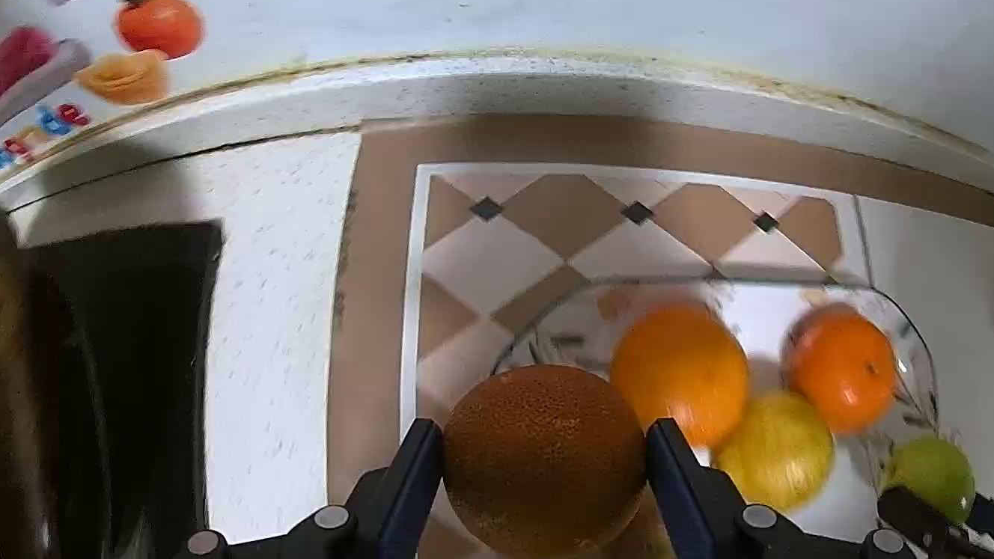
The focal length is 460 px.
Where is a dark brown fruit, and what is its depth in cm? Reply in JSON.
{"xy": [544, 448], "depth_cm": 9.7}
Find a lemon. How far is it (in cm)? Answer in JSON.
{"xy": [777, 455], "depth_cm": 16.8}
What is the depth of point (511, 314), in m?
0.23
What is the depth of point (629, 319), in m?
0.22
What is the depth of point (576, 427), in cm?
10.0
